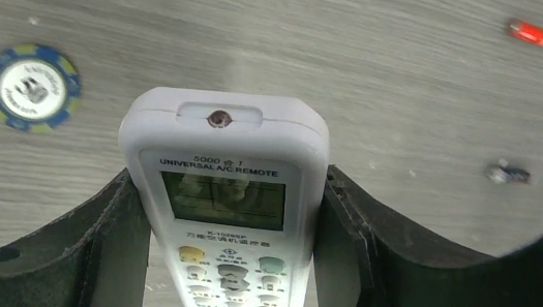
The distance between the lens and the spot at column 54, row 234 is 0.087 m.
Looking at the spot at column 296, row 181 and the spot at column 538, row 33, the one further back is the spot at column 538, row 33.
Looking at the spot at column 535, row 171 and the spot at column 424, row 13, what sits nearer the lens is the spot at column 424, row 13.
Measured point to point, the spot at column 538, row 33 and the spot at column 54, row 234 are 0.300 m apart.
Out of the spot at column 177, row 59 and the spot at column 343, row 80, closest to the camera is the spot at column 177, row 59.
